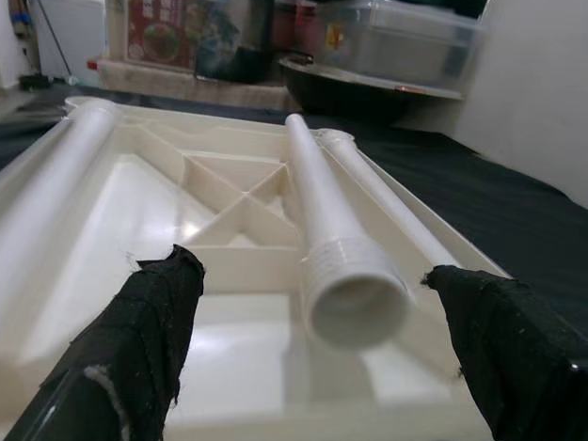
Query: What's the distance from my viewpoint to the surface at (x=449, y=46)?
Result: 793mm
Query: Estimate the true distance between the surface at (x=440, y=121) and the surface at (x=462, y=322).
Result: 926mm
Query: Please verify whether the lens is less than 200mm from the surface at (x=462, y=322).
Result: yes
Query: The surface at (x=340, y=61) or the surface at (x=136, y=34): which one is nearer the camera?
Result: the surface at (x=340, y=61)
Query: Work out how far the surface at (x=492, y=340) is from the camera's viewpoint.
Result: 77mm
